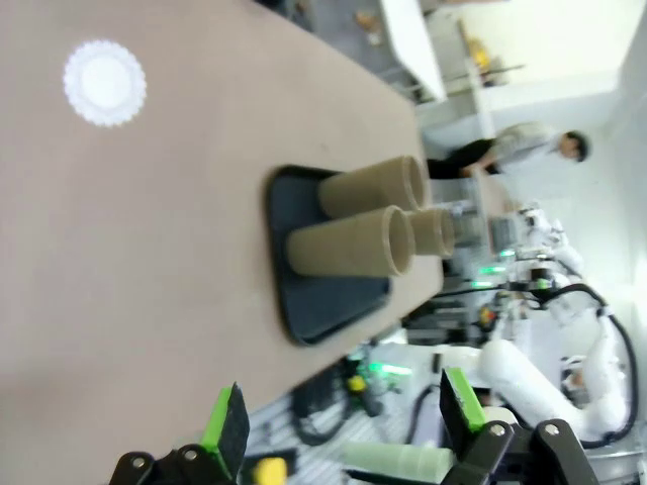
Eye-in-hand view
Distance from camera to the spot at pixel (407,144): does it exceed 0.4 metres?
Yes
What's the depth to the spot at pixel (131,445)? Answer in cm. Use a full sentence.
From the viewpoint of this photo, the spot at pixel (131,445) is 29.0 centimetres away.
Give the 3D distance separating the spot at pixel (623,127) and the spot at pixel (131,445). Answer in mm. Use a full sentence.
The spot at pixel (623,127) and the spot at pixel (131,445) are 4695 millimetres apart.
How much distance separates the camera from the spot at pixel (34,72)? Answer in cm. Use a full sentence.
From the viewpoint of this photo, the spot at pixel (34,72) is 23.5 centimetres away.
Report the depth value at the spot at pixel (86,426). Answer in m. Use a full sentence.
The camera sees the spot at pixel (86,426) at a depth of 0.256 metres.
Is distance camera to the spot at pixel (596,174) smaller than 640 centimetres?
Yes
